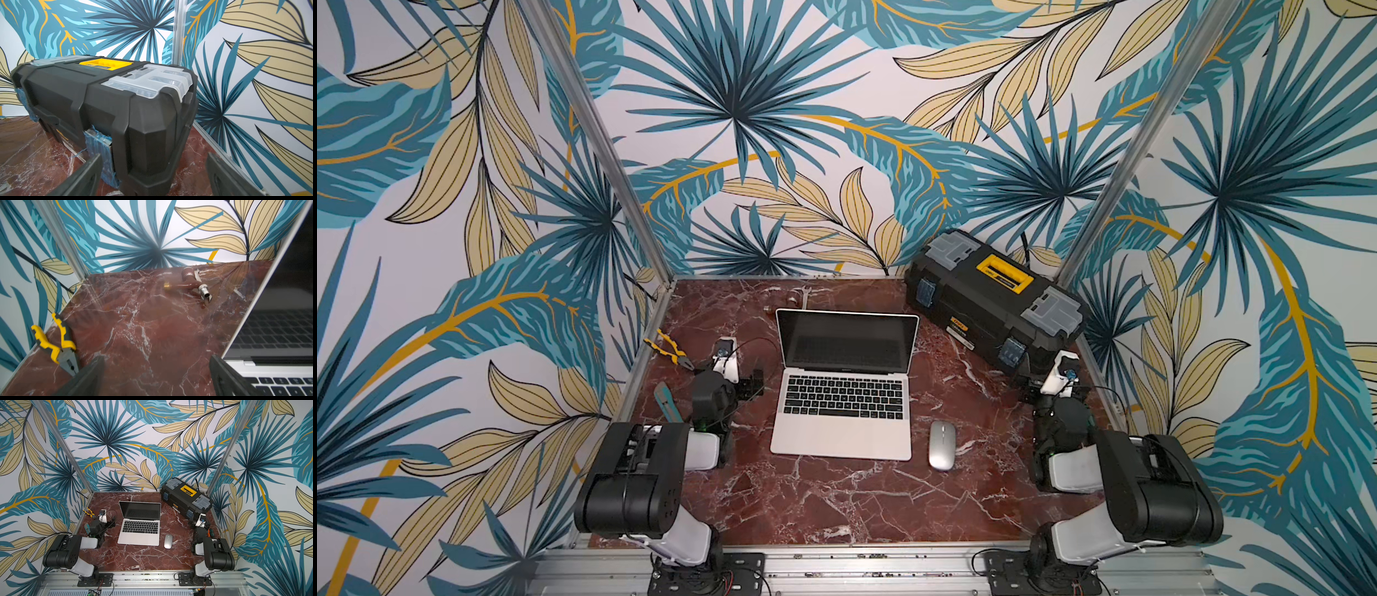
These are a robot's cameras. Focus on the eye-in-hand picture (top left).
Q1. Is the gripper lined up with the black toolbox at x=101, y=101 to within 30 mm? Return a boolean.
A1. false

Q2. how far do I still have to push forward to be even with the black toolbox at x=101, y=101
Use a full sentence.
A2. Along where the gripper points, the separation between its tips and the black toolbox at x=101, y=101 is 4.3 cm.

